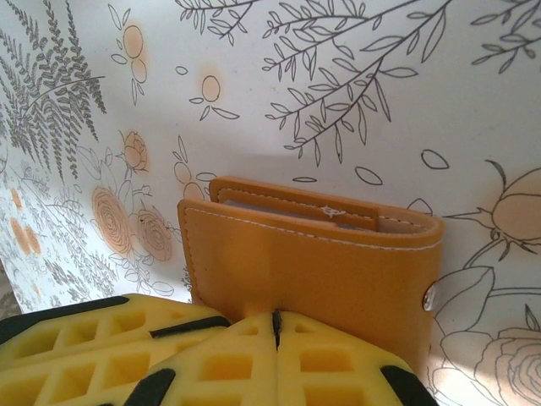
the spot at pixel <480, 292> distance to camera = 73 mm
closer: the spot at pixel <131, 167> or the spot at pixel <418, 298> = the spot at pixel <418, 298>
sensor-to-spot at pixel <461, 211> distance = 71 mm
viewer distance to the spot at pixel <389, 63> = 70 mm
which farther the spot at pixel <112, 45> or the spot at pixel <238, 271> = the spot at pixel <112, 45>
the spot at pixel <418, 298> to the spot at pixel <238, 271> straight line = 49 mm
